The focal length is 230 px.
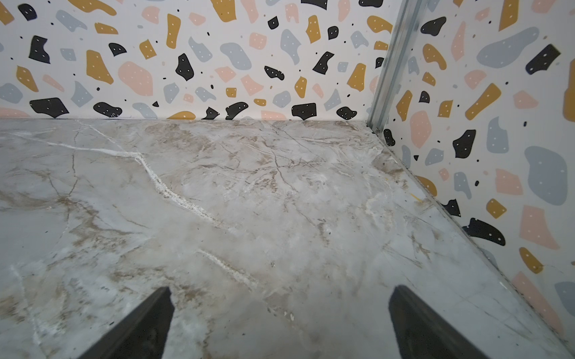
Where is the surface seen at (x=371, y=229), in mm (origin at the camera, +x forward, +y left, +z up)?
(267, -96, -54)

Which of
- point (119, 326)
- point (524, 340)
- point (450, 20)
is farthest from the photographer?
point (450, 20)

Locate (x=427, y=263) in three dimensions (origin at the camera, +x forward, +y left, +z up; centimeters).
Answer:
(24.0, -14.3, -8.0)

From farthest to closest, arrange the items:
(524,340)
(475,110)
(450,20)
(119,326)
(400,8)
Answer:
(400,8) → (450,20) → (475,110) → (524,340) → (119,326)

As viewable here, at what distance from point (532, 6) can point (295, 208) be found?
343 mm

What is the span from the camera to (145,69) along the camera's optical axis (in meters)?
0.407

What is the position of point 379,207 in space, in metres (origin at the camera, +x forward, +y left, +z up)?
(0.296, -0.118, -0.033)

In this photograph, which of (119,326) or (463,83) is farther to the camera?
(463,83)

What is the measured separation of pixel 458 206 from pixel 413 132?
0.149 meters

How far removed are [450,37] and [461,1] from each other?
44 millimetres

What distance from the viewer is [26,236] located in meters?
0.220

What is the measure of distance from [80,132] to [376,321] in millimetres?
488

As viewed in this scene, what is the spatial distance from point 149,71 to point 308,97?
31.1 cm

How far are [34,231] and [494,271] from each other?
0.470 metres

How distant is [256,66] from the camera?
431 mm

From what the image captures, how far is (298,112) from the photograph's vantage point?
497 mm

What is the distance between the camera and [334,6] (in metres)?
0.390

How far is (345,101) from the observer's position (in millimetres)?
497

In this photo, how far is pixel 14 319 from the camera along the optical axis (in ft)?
0.559

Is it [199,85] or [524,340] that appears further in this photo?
[199,85]

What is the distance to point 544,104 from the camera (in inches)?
9.81

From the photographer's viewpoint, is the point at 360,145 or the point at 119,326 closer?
the point at 119,326

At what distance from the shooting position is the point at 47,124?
0.375 meters
